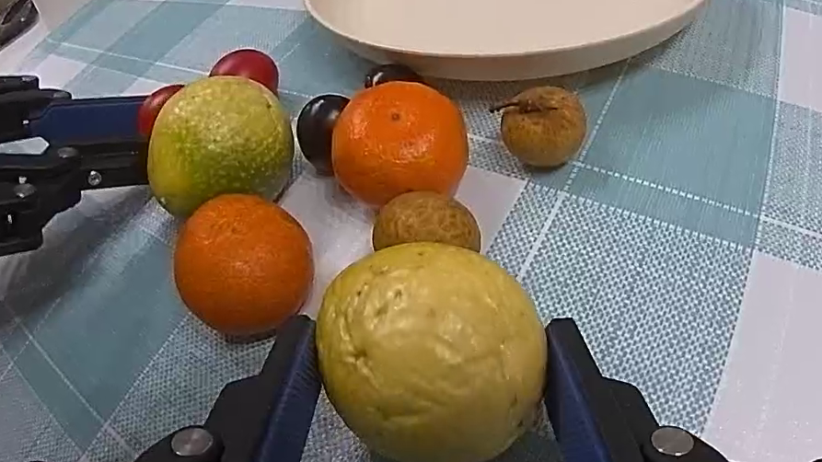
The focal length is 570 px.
Suppose the image is mirrored so that its top and bottom trade places. Is the small brown fruit at pixel (x=543, y=123) then on the right or left side?
right
To set a cup down right next to the small brown fruit at pixel (x=543, y=123), which side of the image should it go on, right or left?
right
